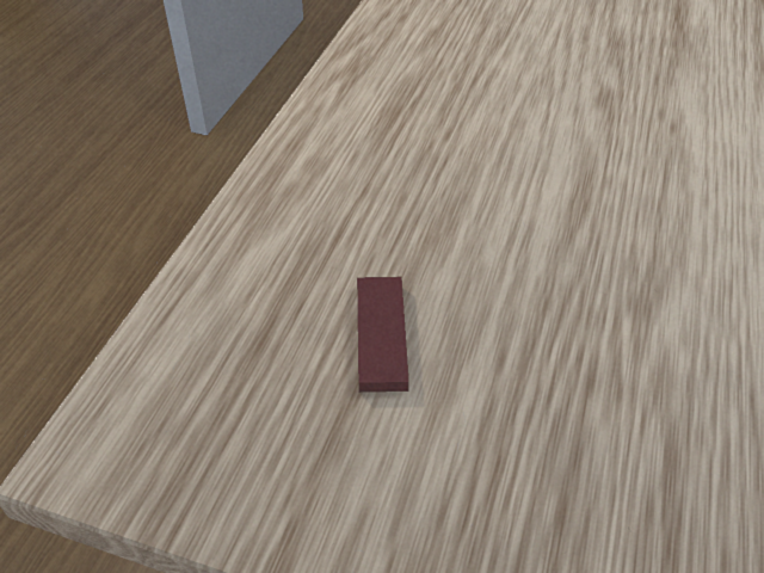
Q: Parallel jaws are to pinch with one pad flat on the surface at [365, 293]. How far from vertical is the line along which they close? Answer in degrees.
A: 0
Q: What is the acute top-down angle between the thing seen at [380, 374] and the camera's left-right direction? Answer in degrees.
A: 88
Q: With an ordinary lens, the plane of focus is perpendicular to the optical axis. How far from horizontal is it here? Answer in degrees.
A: 43
